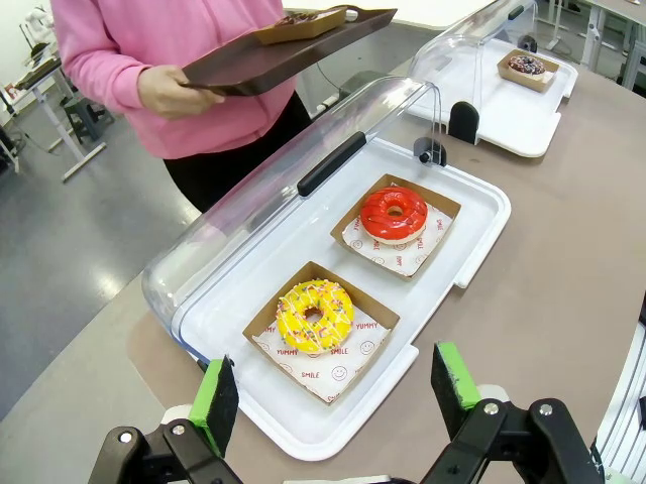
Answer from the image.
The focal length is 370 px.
Hey, which is nearer the camera, pixel (302, 172) or the yellow donut at (314, 316)?
Answer:
Pixel (302, 172)
Which is more close to camera, pixel (133, 297) or pixel (547, 315)?
Answer:
Pixel (547, 315)
Range to pixel (507, 465)? No need to be exact. Say it as you would aloud.
Answer:
Thirty-one centimetres
how far is it pixel (121, 102) to the yellow donut at (314, 316)
No need to be exact. Say it as you would aloud.
Answer:
Thirty-nine centimetres
